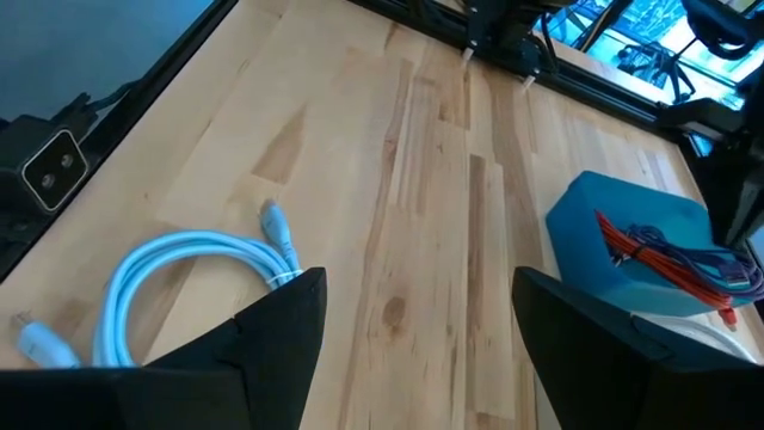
### What lateral and vertical jog brings the TCP onto the line toward the blue bin seen at (627, 286) (cm)? No need to be exact.
right 19 centimeters, down 11 centimeters

### Is 50 centimeters more than the distance from the fingertips to the plug seen at (41, 344)?
yep

### The blue bin seen at (627, 286) — depth (cm)? No need to be exact.
about 32 centimeters

